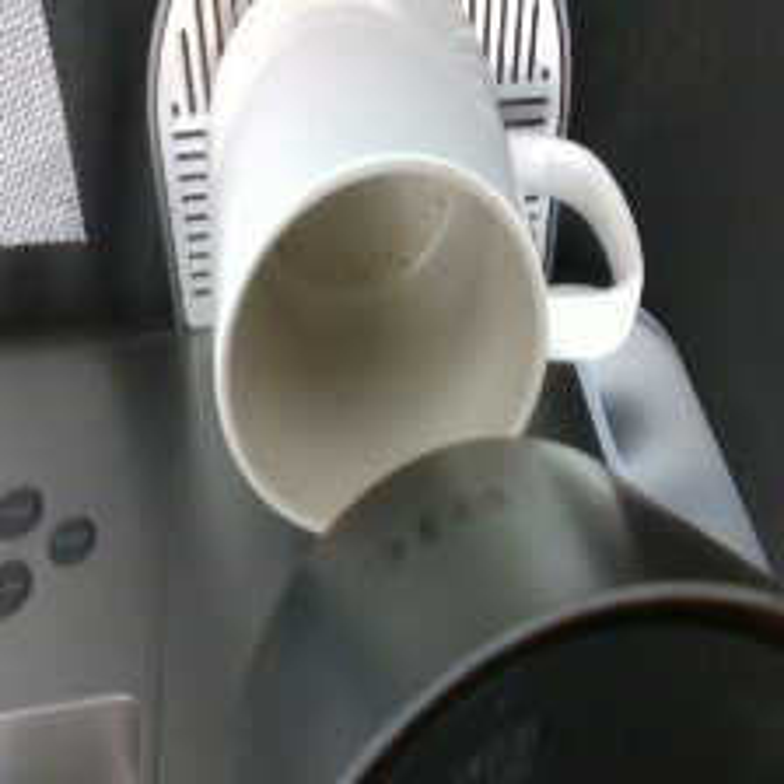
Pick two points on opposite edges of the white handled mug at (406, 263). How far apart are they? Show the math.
Physical span ≈ 12.9 cm
Endpoints: (220, 267), (640, 259)
Apparent span = sqrt((640 - 220)^2 + (267 - 259)^2) = 420 px
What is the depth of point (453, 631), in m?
0.099
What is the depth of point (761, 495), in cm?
45.8
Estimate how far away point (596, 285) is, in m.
0.368
